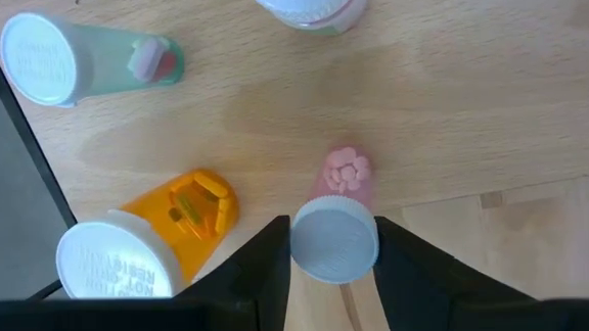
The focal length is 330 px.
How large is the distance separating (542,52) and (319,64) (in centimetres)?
8.1

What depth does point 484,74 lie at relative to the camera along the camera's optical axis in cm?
12.3

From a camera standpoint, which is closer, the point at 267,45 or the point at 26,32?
the point at 26,32

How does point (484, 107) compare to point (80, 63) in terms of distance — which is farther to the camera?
point (484, 107)

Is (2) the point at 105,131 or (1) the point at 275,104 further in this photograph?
(2) the point at 105,131

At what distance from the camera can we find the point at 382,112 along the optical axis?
0.136m

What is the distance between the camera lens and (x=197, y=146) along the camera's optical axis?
15.9 centimetres

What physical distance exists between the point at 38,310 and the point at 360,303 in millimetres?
214

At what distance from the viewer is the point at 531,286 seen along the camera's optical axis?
191mm

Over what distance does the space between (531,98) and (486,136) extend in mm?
20

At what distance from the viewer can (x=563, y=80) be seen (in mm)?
118

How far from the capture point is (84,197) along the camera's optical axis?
183 millimetres

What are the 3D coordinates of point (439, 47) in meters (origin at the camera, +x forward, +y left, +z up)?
(0.124, -0.055, 0.045)

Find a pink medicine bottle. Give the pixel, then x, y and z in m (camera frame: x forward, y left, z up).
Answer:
(345, 174), at (0.141, -0.022, -0.004)

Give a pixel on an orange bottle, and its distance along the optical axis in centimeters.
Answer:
(171, 231), 12.2 centimeters

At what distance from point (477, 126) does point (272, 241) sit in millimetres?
97

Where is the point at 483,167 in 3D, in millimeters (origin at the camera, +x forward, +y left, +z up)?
(133, -77, -1)

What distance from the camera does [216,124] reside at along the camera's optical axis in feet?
0.502

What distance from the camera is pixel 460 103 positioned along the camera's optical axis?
5.05 inches
